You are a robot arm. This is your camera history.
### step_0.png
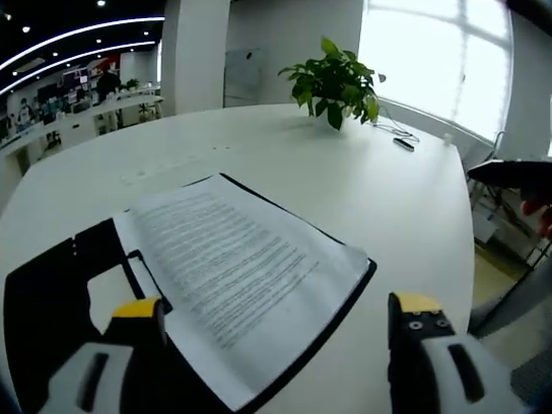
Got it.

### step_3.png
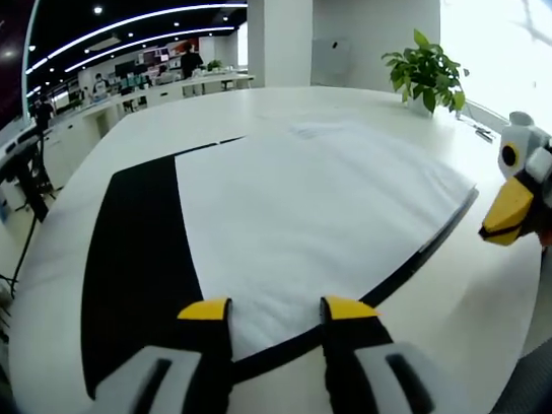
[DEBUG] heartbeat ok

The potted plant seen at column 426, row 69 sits 55.8 centimeters from the camera.
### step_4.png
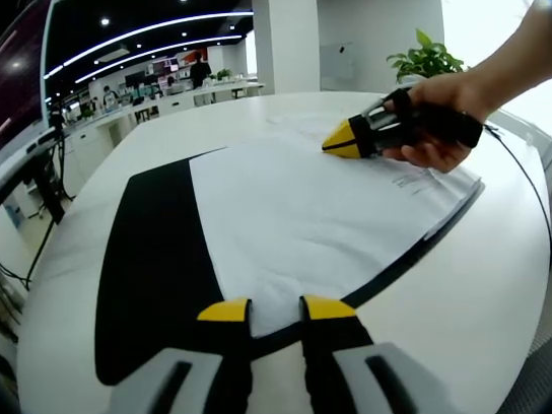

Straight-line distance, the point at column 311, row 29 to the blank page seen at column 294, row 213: 318.2 centimeters.
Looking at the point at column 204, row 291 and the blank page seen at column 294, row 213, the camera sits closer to the point at column 204, row 291.
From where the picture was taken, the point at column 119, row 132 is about 227.3 centimeters away.
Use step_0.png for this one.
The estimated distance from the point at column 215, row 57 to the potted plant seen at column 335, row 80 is 245.5 centimeters.
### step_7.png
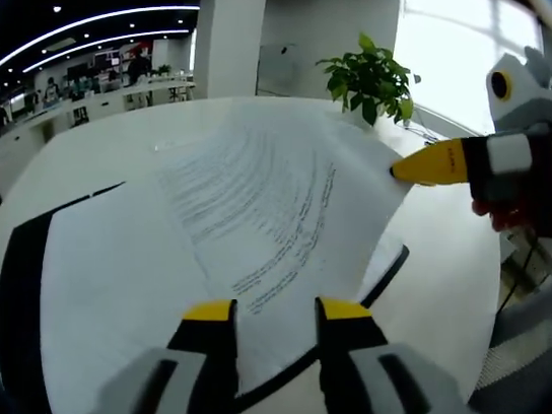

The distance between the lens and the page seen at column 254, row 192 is 25.3 centimeters.
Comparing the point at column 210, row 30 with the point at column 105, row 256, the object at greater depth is the point at column 210, row 30.
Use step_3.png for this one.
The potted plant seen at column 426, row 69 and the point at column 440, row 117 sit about 26.2 centimeters from each other.
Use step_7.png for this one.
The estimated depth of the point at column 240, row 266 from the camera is 17.0 centimeters.
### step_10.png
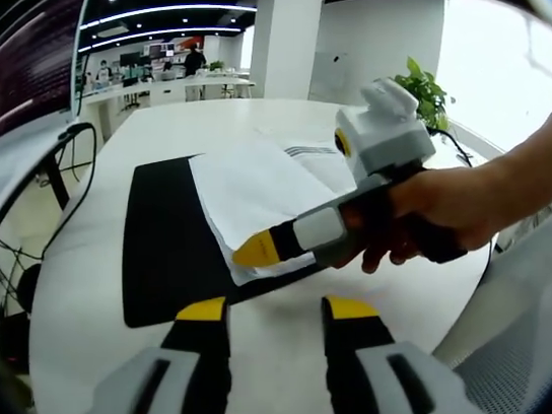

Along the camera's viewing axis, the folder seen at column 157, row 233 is 22.7 centimeters out.
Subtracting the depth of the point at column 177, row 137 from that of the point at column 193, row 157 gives -9.1 centimeters.
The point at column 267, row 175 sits 35.0 centimeters from the camera.
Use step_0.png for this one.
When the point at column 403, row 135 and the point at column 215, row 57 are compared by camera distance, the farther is the point at column 215, row 57.
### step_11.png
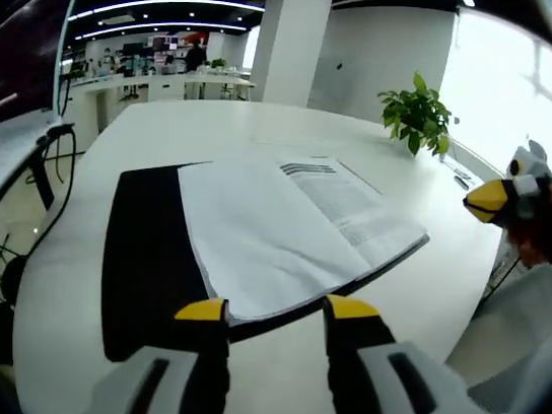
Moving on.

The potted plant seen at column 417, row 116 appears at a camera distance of 71.0 centimeters.
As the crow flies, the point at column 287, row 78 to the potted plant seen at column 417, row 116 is 235.2 centimeters.
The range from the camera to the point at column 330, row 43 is 284.5 centimeters.
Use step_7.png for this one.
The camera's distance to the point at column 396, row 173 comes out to 11.9 centimeters.
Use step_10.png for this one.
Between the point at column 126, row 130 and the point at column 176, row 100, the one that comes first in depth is the point at column 126, row 130.
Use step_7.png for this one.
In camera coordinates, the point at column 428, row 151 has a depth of 9.6 centimeters.
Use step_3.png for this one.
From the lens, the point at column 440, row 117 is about 71.1 centimeters away.
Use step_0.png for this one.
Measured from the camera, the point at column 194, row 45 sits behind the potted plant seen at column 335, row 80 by 128.8 centimeters.
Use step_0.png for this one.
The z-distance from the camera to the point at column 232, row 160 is 46.0 centimeters.
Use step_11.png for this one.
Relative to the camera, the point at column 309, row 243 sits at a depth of 26.1 centimeters.
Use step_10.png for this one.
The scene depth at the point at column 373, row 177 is 13.4 centimeters.
